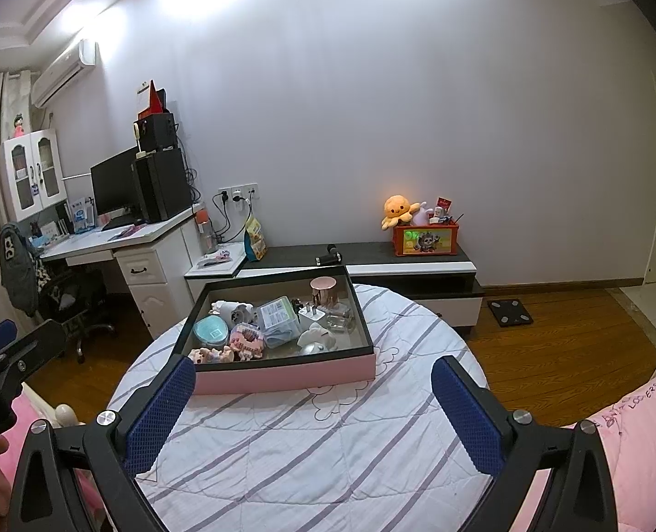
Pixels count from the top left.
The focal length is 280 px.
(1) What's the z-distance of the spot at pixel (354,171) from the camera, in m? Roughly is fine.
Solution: 1.4 m.
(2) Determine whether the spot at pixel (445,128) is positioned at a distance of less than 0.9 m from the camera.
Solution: No.
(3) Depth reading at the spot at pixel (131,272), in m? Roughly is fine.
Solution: 1.2 m.
